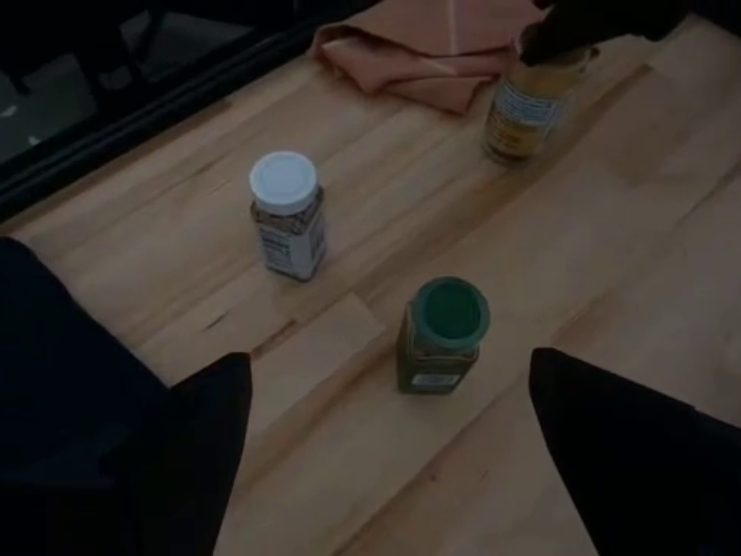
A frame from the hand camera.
[request] how much to nudge the hand left or right for the green-lidded jar seen at column 446, row 314
[reply] Best guess: 47 mm right.
[request] Should the hand be moved left or right to match up with the spice jar seen at column 286, row 207?
[reply] Left!
